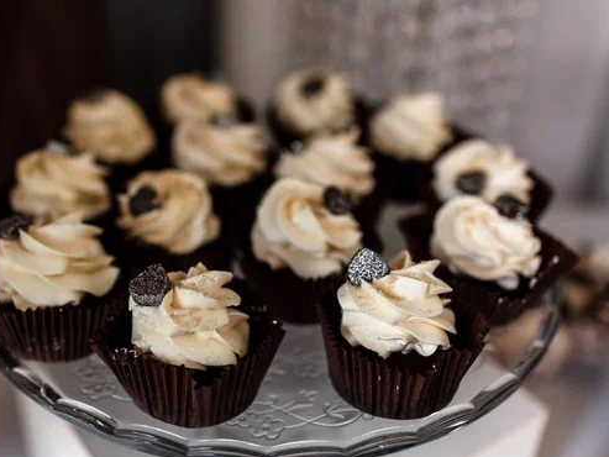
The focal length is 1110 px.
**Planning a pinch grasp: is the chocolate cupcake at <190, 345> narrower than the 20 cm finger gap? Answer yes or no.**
Yes

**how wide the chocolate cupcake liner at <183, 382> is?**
6.0 cm

